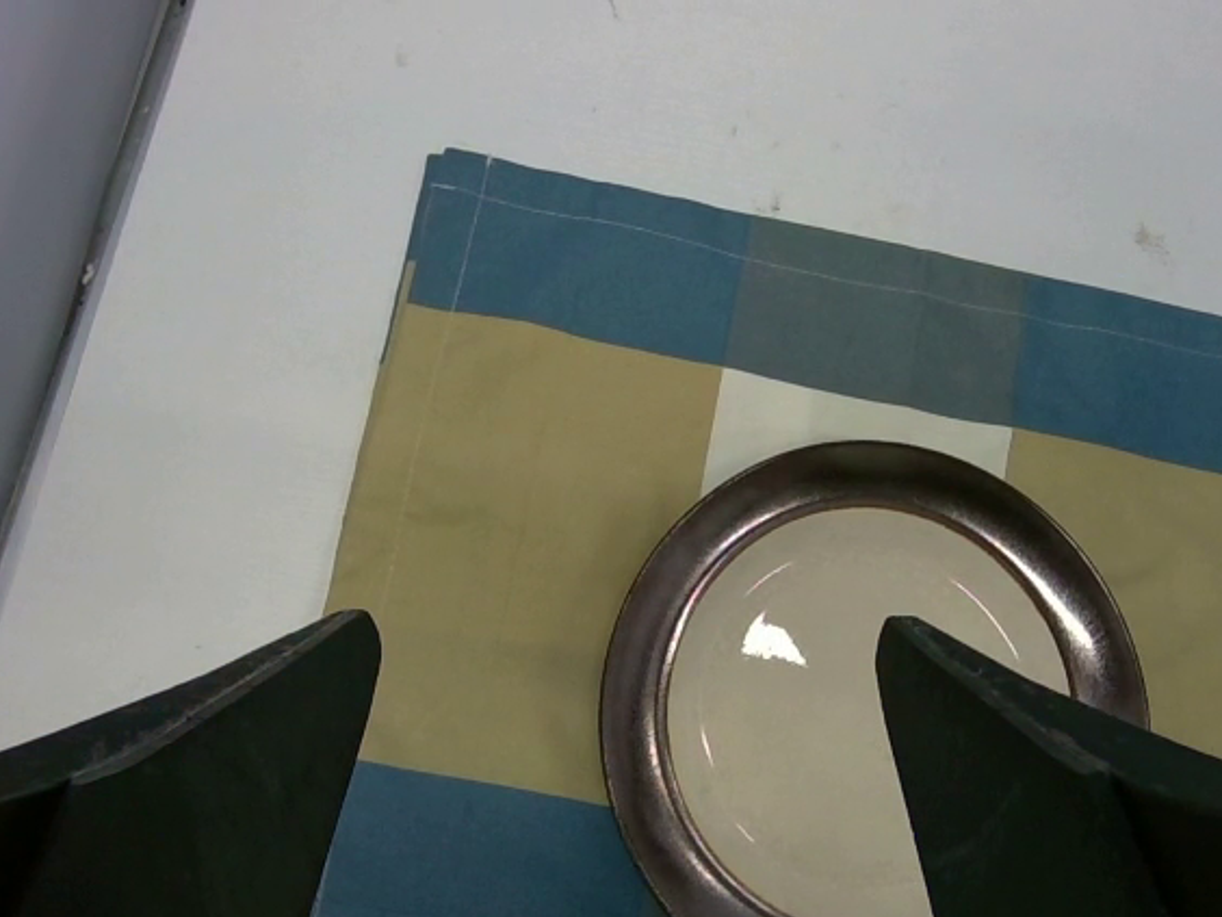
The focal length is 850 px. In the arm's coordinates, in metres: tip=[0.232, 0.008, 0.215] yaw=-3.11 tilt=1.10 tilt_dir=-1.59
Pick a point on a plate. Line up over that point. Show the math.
Plate: pixel (843, 716)
Where the gripper would land: (588, 680)
Error right in the picture ~ 0.105 m
Error up in the picture ~ -0.014 m
Picture right, in the arm's axes = (cos(yaw), sin(yaw)) = (cos(-3.11), sin(-3.11)) = (-1.000, -0.032)
Picture up, in the arm's axes = (-sin(yaw), cos(yaw)) = (0.032, -1.000)
Move = error right * picture right + error up * picture up = 0.105 * (-1.000, -0.032) + (-0.014) * (0.032, -1.000) = (-0.105, 0.011) m
New position = tip + move = (0.232, 0.008) + (-0.105, 0.011) = (0.127, 0.019) m
Length of the move = sqrt((-0.105)**2 + 0.011**2) = 0.106 m
Lined up before the move (within 0.02 m)? 0.106 >= 0.02, so no
